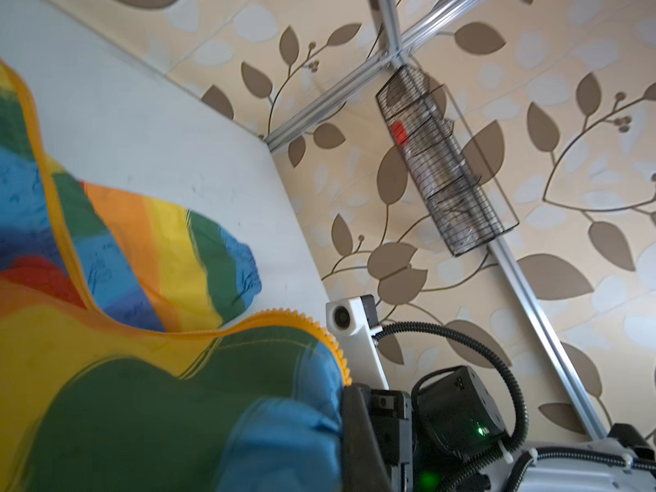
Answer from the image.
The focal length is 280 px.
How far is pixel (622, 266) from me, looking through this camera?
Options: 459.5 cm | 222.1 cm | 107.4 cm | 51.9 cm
51.9 cm
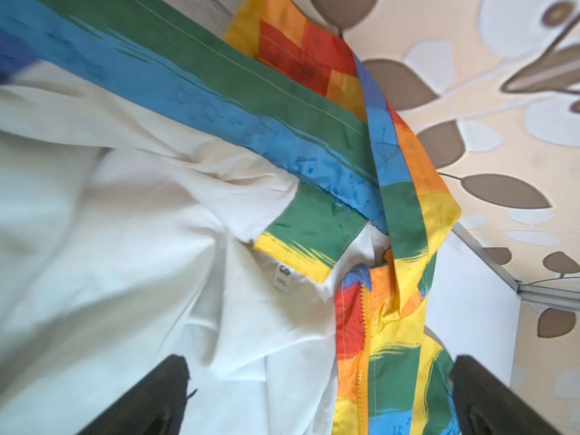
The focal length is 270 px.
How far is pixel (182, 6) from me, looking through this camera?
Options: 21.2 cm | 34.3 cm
21.2 cm
